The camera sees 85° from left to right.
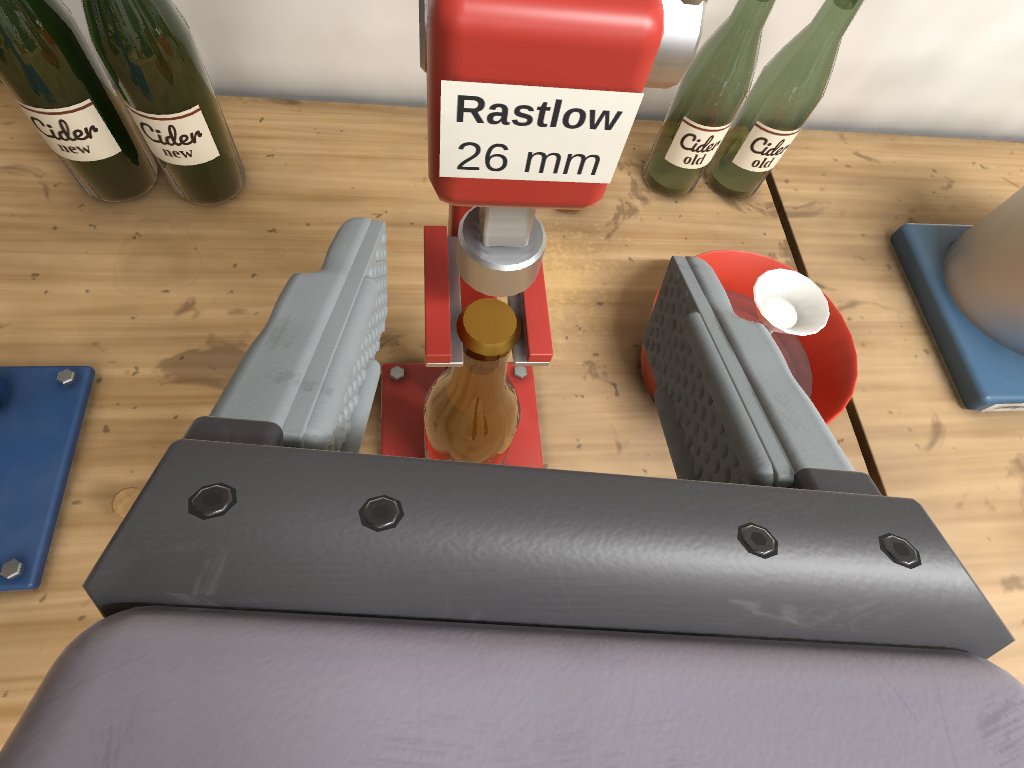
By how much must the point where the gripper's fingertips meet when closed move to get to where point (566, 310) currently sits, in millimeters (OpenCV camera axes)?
(53, -49, 425)

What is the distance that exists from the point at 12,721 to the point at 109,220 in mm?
428

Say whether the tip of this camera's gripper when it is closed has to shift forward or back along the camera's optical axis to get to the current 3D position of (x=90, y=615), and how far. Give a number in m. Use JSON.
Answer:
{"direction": "forward", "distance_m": 0.258}

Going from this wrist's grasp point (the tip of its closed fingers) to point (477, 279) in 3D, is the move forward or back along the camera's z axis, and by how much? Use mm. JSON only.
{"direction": "forward", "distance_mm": 65}

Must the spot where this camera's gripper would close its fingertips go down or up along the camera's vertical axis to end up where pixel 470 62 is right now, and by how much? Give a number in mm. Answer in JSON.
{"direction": "up", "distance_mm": 47}

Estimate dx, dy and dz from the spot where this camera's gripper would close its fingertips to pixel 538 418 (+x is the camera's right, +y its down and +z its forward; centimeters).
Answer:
(2.1, 5.8, 37.0)

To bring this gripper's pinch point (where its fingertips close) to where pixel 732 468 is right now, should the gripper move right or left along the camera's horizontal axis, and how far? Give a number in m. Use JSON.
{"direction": "right", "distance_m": 0.037}

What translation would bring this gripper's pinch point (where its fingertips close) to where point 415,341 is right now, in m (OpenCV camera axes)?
(-0.096, -0.014, 0.387)

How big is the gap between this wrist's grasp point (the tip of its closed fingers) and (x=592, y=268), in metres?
0.469

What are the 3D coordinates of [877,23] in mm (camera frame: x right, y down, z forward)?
(413, -408, 637)

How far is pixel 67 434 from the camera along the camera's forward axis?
1.474 feet

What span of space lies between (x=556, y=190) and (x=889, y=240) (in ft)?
2.252

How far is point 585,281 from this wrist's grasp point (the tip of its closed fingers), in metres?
0.456

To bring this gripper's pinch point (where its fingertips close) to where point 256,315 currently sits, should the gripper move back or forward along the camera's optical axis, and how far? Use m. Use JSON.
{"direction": "forward", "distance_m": 0.377}

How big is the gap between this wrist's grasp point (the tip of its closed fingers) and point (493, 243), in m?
0.062

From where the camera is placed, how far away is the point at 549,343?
0.878 ft

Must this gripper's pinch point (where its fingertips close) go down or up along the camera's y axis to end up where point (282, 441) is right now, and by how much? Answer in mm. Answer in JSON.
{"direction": "down", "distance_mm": 35}

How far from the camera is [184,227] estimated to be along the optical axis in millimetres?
560

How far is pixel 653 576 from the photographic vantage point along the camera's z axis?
0.060 m

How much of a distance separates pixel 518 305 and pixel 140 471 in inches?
14.42
